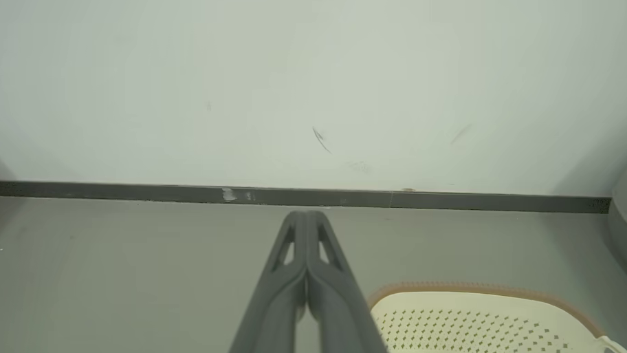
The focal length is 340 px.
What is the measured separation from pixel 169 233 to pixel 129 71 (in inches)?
11.71

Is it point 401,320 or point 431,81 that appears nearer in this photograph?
point 401,320

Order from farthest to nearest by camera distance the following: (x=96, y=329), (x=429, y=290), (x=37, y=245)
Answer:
(x=37, y=245) → (x=96, y=329) → (x=429, y=290)

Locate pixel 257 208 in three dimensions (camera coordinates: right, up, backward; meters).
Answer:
(-0.115, -0.065, -0.689)

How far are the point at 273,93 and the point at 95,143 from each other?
0.378 meters

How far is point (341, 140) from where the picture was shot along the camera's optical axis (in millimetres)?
615

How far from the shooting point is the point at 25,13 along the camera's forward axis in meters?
0.484

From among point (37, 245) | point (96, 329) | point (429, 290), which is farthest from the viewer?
point (37, 245)

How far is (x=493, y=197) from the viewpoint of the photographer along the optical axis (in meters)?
0.681

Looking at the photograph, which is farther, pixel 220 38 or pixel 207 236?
pixel 207 236

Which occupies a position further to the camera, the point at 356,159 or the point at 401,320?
the point at 356,159

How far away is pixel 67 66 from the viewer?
53.9 cm

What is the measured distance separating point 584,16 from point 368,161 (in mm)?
388

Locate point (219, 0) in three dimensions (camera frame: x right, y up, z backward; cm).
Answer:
(-13.3, 25.0, -46.7)

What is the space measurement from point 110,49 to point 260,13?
0.254 metres

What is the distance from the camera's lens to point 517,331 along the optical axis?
427mm

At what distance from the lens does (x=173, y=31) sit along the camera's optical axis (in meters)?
0.499

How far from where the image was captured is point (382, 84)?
0.540 metres

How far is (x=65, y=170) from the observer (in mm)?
692

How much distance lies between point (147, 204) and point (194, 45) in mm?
352

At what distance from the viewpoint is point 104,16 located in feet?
1.594

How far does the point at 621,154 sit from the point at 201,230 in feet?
2.614

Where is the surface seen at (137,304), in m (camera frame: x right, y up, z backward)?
(-0.277, -0.202, -0.521)
